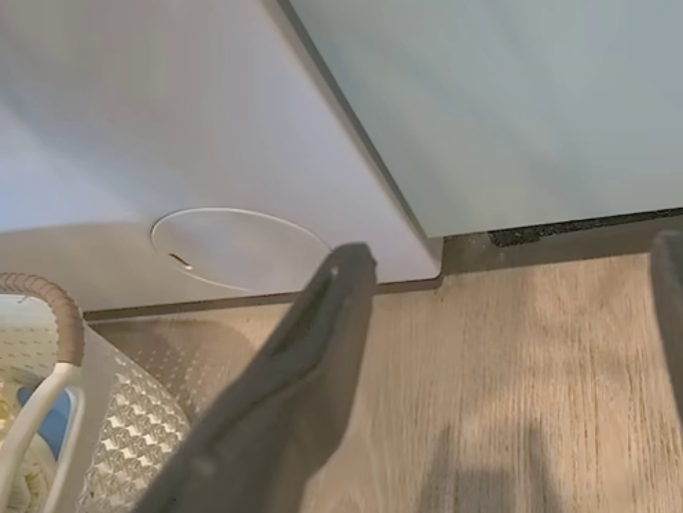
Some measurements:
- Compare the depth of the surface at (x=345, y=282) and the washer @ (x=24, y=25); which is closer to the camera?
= surface at (x=345, y=282)
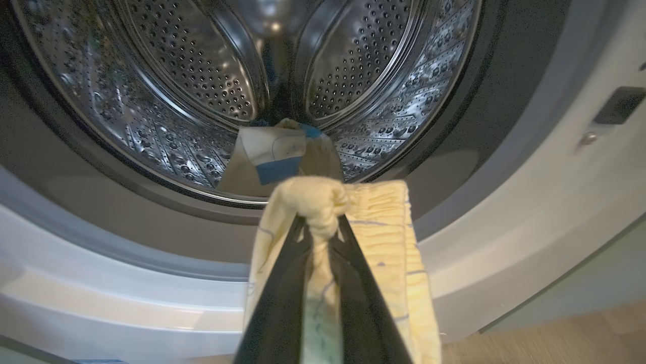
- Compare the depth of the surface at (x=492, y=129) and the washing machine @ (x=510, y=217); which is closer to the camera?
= surface at (x=492, y=129)
